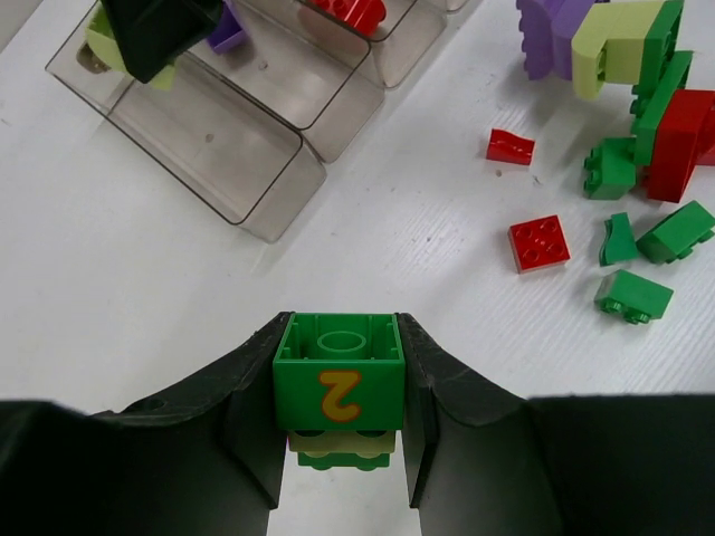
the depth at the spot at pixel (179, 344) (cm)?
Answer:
around 35.4 cm
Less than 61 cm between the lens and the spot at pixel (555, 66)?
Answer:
yes
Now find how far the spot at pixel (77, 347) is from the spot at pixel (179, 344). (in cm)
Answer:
around 10.0 cm
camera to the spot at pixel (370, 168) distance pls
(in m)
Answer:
around 0.343 m
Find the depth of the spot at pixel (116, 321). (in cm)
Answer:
around 37.0 cm
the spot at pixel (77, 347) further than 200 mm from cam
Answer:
yes
